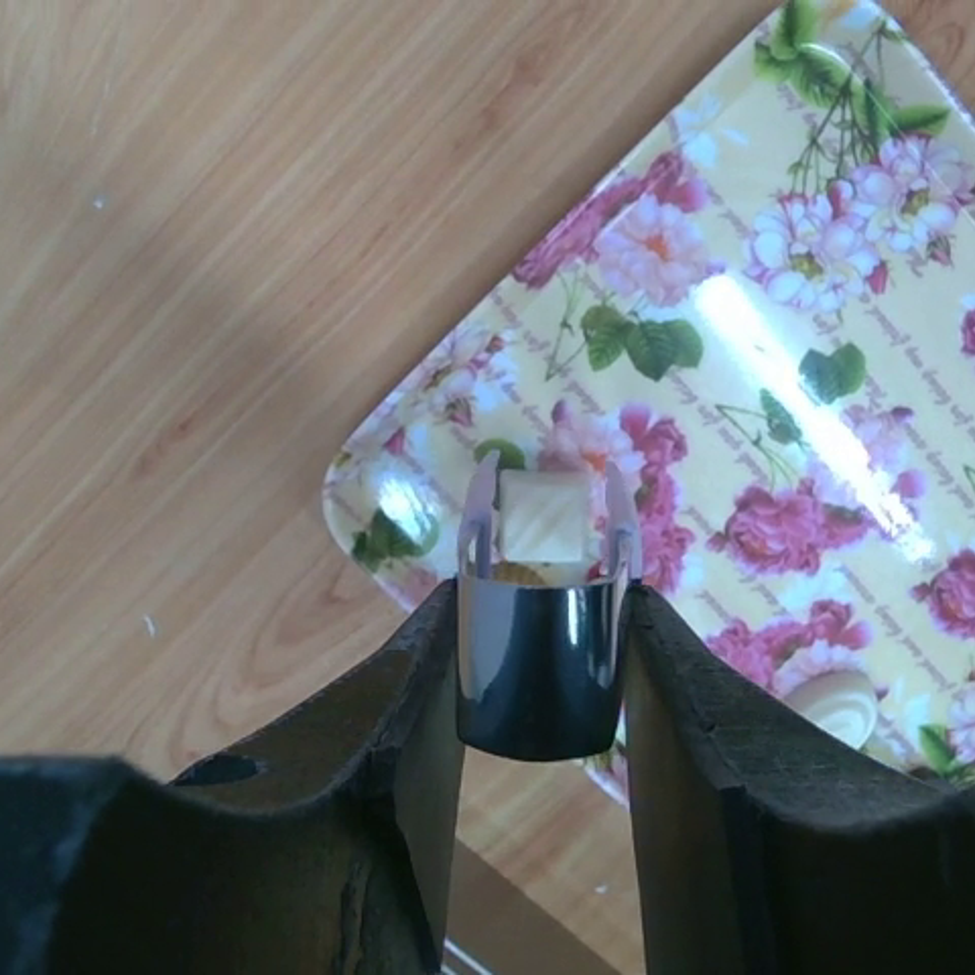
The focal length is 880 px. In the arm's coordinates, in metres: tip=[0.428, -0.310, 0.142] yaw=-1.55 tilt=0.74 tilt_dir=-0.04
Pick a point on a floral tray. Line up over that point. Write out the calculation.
Floral tray: at (807, 326)
Spot straight below the gripper: (547, 598)
Offset right in the image ≈ 0.084 m
Offset up in the image ≈ 0.051 m
Image right, in the arm's axes = (cos(yaw), sin(yaw)) = (cos(-1.55), sin(-1.55)) = (0.021, -1.000)
Image up, in the arm's axes = (-sin(yaw), cos(yaw)) = (1.000, 0.021)
Move = offset right · image right + offset up · image up = 0.084 · (0.021, -1.000) + 0.051 · (1.000, 0.021) = (0.053, -0.083) m
Goal = tip + move = (0.428, -0.310) + (0.053, -0.083) = (0.481, -0.393) m
Distance to move = √(0.053² + (-0.083)²) = 0.098 m
Lined up before moving (within 0.02 m)? 0.098 ≥ 0.02, so no
